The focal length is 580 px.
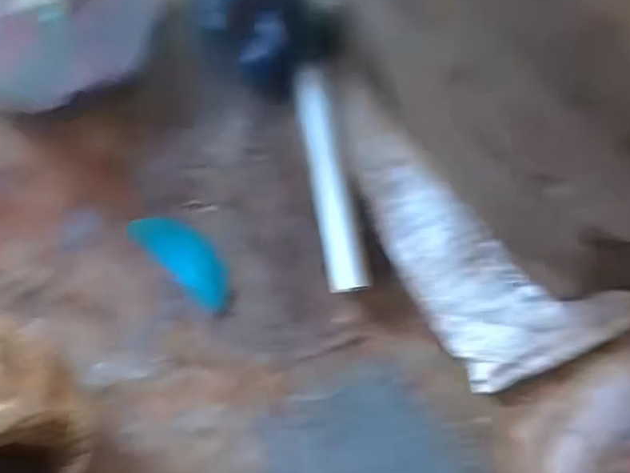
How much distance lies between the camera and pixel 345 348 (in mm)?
520

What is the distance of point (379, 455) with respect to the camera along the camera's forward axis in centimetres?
49.1

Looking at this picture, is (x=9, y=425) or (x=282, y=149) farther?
(x=282, y=149)

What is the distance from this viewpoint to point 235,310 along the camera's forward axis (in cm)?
53.4

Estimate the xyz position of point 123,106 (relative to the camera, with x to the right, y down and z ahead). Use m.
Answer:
(-0.194, -0.132, 0.584)

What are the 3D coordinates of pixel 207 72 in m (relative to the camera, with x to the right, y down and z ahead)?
(-0.110, -0.167, 0.588)

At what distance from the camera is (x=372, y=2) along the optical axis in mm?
580

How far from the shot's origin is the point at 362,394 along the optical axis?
0.51m

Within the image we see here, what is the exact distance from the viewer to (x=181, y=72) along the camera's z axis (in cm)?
58.9

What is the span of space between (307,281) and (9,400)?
10.34 inches

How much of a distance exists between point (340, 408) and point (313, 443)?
0.04 metres

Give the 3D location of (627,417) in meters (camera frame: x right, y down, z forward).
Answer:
(0.247, 0.143, 0.455)

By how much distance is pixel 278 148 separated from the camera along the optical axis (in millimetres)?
582

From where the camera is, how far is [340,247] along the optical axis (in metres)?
0.53

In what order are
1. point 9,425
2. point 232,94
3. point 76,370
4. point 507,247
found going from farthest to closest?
point 232,94, point 507,247, point 76,370, point 9,425

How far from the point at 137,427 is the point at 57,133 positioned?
0.987 feet

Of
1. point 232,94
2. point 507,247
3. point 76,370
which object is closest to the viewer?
point 76,370

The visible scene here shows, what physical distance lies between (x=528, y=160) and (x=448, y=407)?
0.24 meters

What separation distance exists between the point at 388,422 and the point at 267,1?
0.43m

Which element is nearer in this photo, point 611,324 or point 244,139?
point 611,324

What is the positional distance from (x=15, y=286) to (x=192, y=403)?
0.20m

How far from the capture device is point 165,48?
0.59m

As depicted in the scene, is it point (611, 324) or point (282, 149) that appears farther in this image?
point (282, 149)
